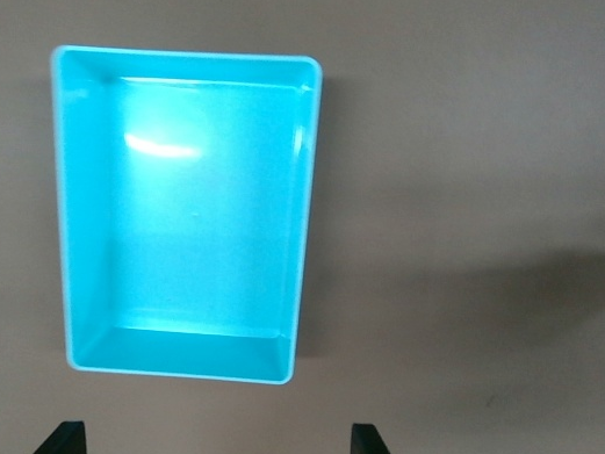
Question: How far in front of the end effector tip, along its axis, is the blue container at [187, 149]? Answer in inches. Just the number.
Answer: 14.6

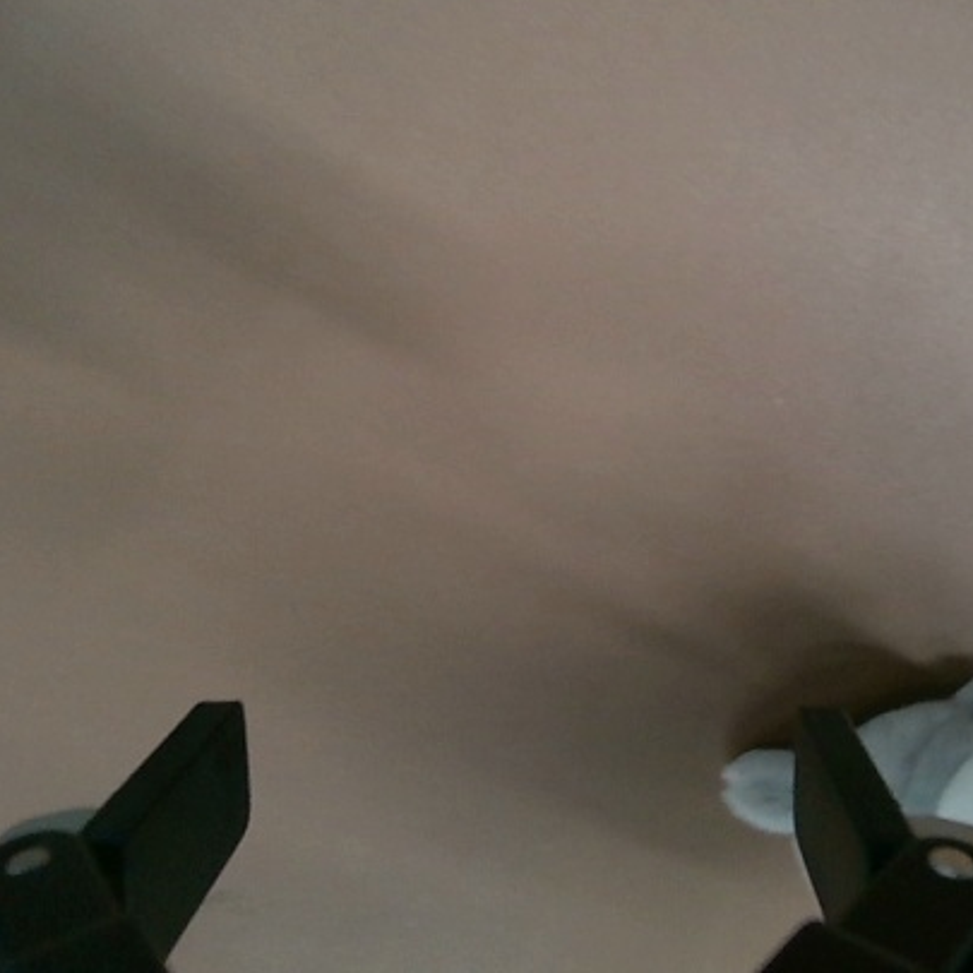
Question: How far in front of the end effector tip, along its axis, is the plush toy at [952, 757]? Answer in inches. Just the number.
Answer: 5.4

